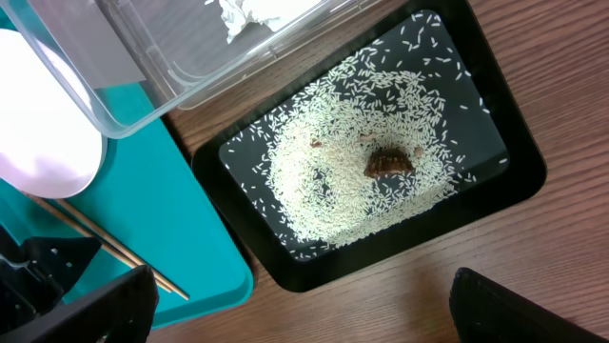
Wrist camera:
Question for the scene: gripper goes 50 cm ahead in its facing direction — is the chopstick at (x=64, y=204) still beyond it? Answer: nope
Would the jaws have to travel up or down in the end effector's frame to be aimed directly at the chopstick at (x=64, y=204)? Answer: down
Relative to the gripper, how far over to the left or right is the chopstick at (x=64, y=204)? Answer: 31 cm left
